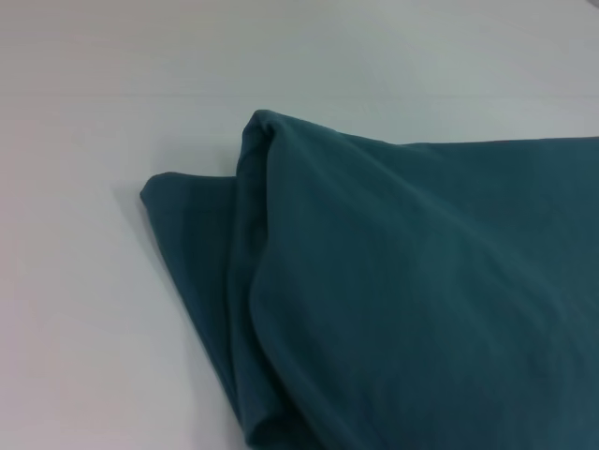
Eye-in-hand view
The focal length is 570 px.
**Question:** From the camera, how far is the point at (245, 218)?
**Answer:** 275 mm.

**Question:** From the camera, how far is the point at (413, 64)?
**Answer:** 501 mm.

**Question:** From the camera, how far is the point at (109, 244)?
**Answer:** 258 mm.

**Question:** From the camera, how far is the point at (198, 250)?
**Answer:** 265 mm.

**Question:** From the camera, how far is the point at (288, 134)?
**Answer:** 284 mm.

